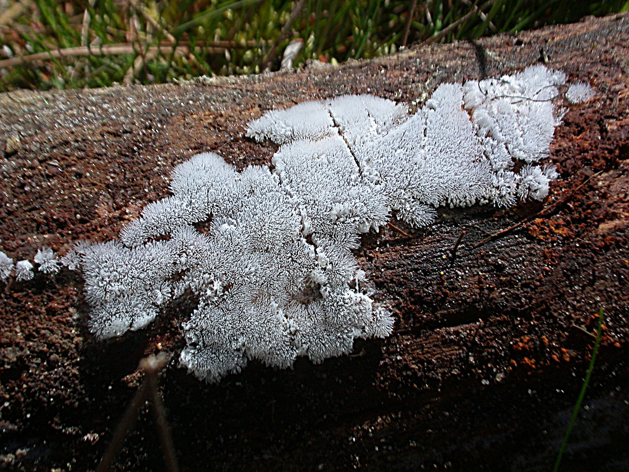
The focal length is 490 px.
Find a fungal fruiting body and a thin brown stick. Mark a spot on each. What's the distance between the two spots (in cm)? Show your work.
Fungal fruiting body: pixel (314, 217), depth ~ 6.5 cm
Thin brown stick: pixel (538, 213), depth ~ 6.6 cm
Difference in the image plane ~ 3.0 cm
Depth difference = 6.6 - 6.5 = 0.1 cm
Total distance = sqrt(difference in the image plane**2 + depth difference**2) = sqrt(3.0**2 + 0.1**2) = 3.0 cm
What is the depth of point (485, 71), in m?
0.074
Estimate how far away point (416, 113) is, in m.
0.071
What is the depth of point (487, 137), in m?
0.069
